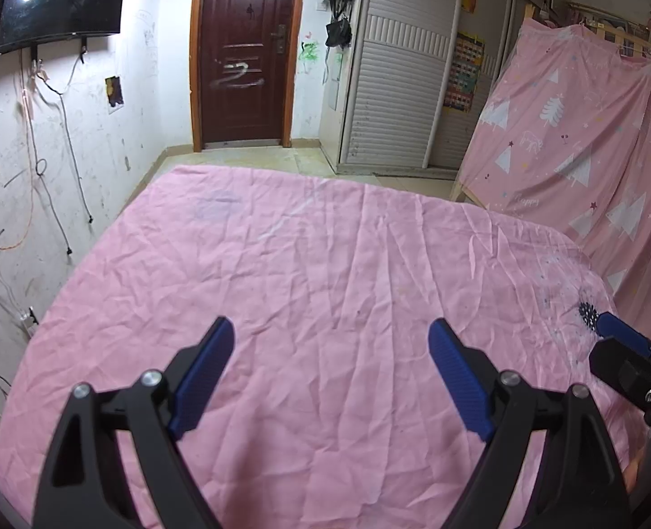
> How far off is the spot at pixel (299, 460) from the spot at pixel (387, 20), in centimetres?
205.4 cm
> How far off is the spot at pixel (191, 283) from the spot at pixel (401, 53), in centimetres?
199.2 cm
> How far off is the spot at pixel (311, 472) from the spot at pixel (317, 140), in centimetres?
259.4 cm
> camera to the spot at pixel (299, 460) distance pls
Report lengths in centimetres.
10.9 cm
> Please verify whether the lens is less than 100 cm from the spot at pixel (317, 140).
Nope
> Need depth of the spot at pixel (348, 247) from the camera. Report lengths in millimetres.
228 mm
